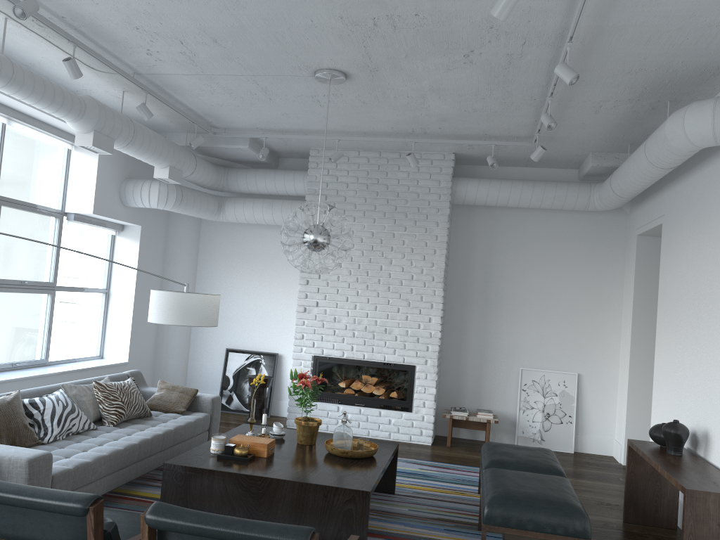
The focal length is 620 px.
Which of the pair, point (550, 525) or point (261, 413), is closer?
point (550, 525)

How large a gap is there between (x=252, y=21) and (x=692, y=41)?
2715mm

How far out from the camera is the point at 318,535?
219 cm

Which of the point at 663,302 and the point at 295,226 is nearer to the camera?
the point at 295,226

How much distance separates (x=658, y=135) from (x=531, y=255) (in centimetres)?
294

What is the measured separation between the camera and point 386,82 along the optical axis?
490 centimetres

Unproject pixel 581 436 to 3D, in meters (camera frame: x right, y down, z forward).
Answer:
(2.49, 1.87, 7.03)

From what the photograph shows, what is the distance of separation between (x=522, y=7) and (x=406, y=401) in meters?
4.45

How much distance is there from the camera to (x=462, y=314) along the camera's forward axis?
7371mm

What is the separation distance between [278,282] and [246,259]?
523 mm

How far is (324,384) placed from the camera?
7.03 metres

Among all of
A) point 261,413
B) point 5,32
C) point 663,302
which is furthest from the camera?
point 261,413

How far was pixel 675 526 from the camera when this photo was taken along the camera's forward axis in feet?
15.2

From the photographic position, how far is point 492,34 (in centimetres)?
388

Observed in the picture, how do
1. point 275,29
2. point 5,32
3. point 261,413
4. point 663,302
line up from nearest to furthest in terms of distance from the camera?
point 275,29, point 5,32, point 663,302, point 261,413

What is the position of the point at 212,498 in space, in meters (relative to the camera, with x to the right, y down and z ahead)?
(-0.90, 1.39, 3.80)

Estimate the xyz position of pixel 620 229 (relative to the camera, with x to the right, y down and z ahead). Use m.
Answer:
(2.97, -0.46, 7.11)

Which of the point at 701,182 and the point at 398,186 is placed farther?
the point at 398,186

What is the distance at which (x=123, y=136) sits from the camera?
5.48m

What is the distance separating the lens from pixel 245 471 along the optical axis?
3822mm

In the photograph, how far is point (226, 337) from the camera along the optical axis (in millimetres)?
7892

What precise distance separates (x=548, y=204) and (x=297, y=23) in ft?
12.8

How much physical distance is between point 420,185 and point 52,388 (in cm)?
418
